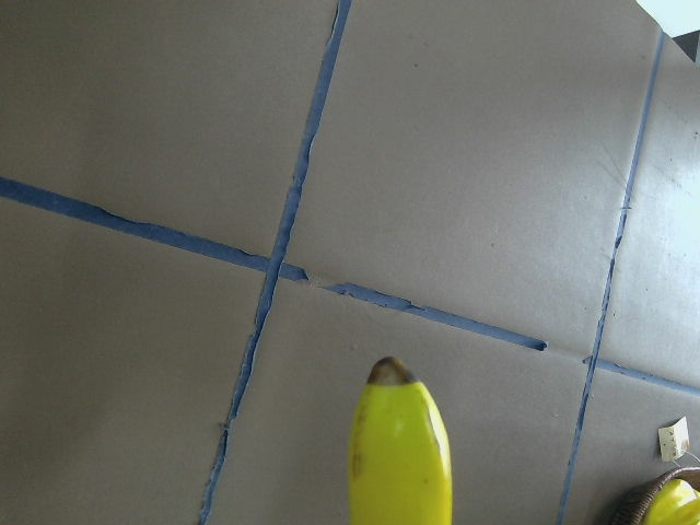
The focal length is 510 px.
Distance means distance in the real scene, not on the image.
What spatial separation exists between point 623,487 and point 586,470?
0.086 m

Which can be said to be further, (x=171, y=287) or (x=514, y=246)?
(x=514, y=246)

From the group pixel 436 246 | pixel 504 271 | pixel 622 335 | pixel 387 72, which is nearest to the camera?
pixel 387 72

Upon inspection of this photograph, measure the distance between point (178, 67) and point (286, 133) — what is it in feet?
0.256

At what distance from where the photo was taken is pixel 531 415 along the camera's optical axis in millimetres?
504

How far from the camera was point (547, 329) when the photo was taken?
20.09 inches

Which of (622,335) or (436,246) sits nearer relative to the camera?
(436,246)

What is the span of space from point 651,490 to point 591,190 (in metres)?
0.338

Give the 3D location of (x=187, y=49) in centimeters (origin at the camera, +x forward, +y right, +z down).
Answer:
(31.0, -9.9, -13.1)

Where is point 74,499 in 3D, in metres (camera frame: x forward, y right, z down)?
(0.289, -0.157, 0.133)

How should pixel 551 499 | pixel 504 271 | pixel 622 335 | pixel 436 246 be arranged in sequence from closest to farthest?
pixel 436 246, pixel 504 271, pixel 551 499, pixel 622 335

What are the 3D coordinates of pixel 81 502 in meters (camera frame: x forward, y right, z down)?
(0.290, -0.154, 0.136)

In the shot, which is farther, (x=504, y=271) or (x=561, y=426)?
(x=561, y=426)

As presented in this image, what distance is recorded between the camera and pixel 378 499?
0.144 m

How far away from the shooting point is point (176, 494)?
1.050 feet

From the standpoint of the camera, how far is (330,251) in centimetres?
37.2

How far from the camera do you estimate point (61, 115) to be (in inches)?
10.87

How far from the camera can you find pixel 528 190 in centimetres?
48.4

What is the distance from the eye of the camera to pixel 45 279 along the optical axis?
276mm

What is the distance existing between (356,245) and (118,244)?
0.164m

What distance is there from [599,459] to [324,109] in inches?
19.47

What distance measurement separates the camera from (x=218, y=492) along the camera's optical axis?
0.335 m

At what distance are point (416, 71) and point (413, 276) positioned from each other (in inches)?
6.43
